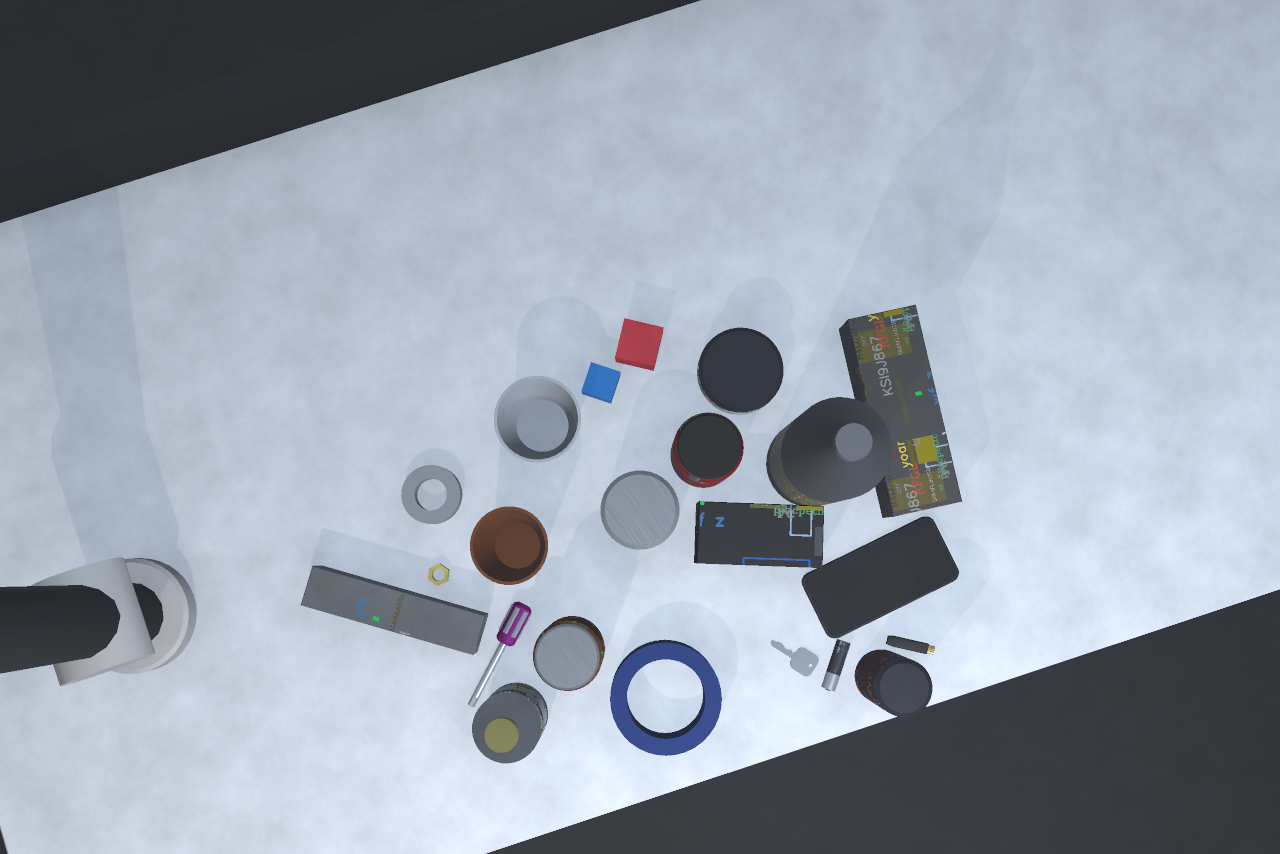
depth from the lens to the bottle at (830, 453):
1.2 meters.
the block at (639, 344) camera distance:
1.5 meters.
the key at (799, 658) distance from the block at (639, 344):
0.4 meters.
